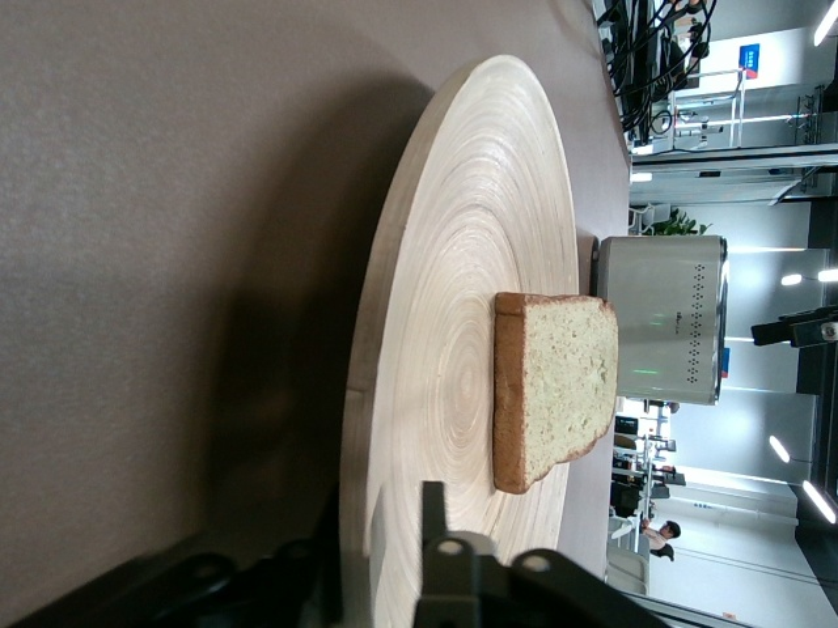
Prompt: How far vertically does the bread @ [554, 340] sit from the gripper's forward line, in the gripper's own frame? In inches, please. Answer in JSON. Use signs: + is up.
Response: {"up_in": 1.4}

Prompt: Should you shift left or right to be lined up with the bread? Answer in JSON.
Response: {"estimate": "right"}

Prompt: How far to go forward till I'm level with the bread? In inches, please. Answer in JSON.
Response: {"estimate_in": 5.9}

